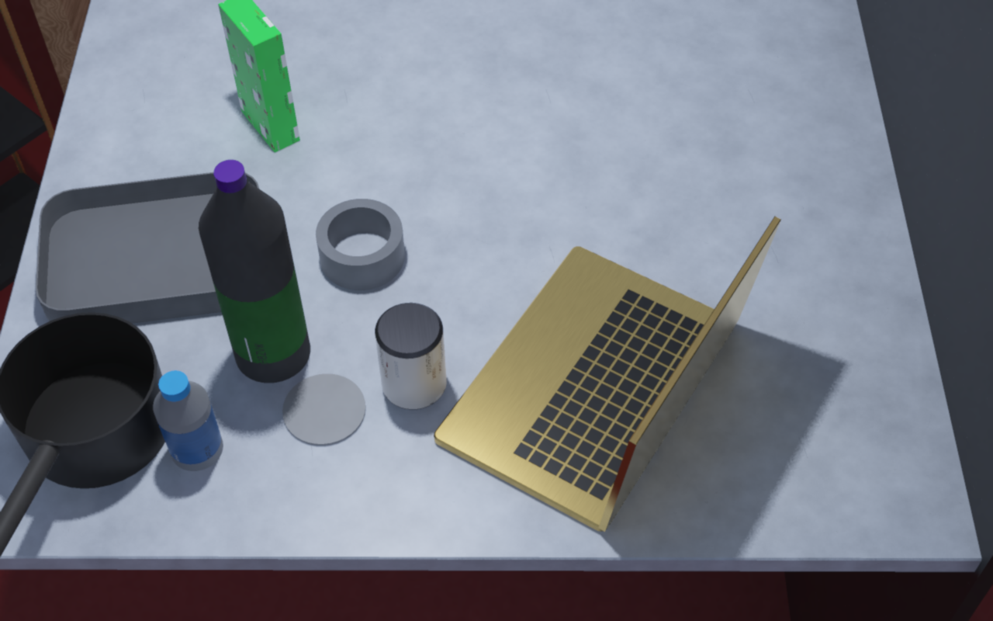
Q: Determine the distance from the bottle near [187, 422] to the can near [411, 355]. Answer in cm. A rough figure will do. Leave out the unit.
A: 24
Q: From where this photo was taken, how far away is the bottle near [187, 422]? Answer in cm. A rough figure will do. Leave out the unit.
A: 142
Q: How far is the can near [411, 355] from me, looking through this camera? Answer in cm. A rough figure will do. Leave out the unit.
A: 145
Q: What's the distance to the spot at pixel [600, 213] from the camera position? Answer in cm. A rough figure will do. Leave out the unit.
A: 171
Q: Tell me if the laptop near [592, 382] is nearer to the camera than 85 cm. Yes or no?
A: no
